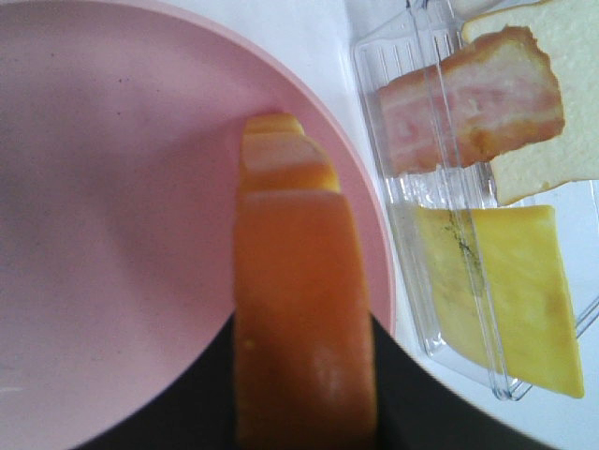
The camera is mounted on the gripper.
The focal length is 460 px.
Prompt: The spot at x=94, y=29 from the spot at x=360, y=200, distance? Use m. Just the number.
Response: 0.115

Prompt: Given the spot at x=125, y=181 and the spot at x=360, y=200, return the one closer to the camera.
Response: spot at x=125, y=181

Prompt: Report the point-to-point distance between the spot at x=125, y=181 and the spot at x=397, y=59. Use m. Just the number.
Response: 0.127

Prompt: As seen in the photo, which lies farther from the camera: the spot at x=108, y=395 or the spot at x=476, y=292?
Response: spot at x=476, y=292

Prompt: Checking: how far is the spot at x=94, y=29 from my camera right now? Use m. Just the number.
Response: 0.143

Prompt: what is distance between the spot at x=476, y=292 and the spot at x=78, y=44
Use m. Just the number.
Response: 0.183

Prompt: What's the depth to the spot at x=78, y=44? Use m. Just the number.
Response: 0.146

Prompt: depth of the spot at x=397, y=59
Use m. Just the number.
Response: 0.207

